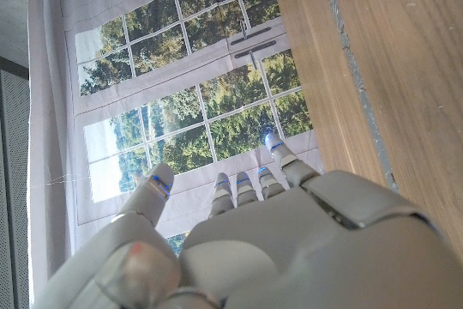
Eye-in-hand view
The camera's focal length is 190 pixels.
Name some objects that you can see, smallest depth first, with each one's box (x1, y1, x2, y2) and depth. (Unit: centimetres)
- wooden panel: [280, 0, 388, 187]; 34.7 cm
- window print curtain: [28, 0, 322, 292]; 62.7 cm

